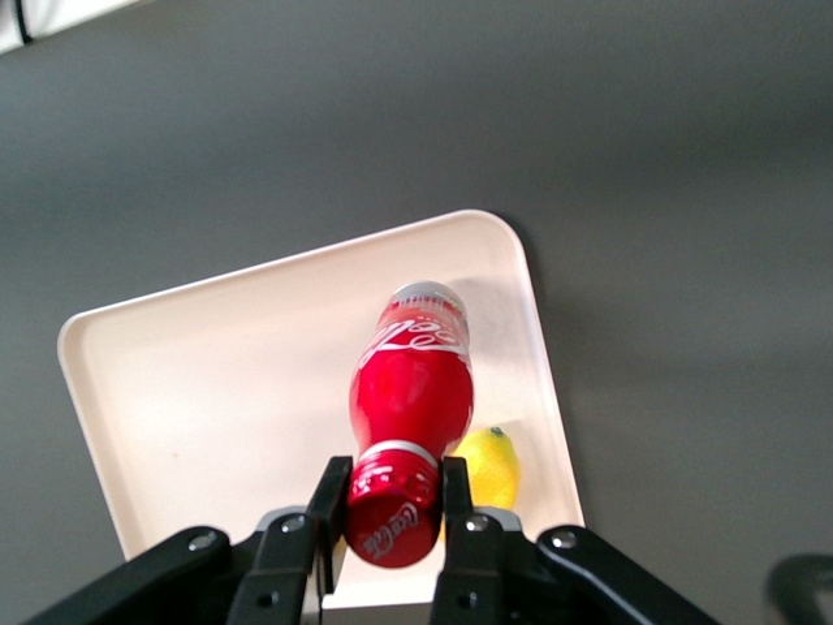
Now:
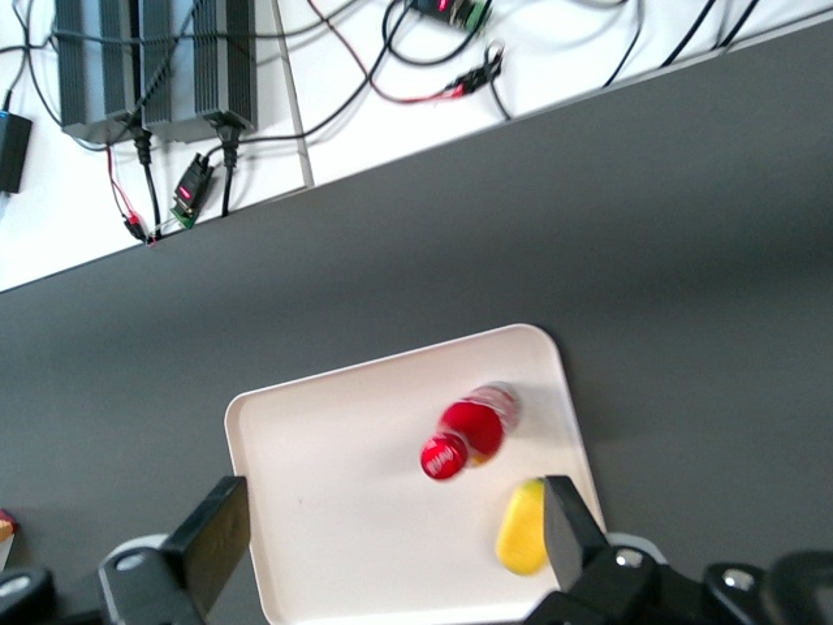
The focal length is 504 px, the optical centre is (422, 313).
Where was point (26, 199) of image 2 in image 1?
out of view
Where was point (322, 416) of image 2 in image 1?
[196, 342]
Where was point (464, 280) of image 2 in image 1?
[391, 145]
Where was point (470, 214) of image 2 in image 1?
[401, 41]
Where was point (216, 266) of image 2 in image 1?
[24, 125]
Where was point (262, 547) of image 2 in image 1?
[128, 510]
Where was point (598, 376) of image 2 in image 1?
[578, 285]
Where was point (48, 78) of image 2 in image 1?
out of view
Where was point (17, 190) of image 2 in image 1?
out of view
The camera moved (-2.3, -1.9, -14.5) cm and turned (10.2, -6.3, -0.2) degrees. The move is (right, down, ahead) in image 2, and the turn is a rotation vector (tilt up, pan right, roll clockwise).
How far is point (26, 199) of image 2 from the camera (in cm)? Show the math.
Match in image 1: out of view, so can't triangulate
Estimated depth ~ 67.3 cm
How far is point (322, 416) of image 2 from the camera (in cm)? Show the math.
Match in image 1: (196, 342)
Lens distortion: small
With the camera's turn undone = (196, 342) rotated by (-10.2, 6.3, 0.2) degrees = (255, 430)
Disparity in x = 255 - 322 = -67 px
Pixels from centre = 255 - 422 = -167 px
Depth = (focal length * move right - pixels from centre * move ahead) / disparity = (504 * (-2.3) - (-167) * (-14.5)) / (-67) = (-1159.2 - 2421.5) / (-67) = -3580.7 / (-67) = 53.4 cm
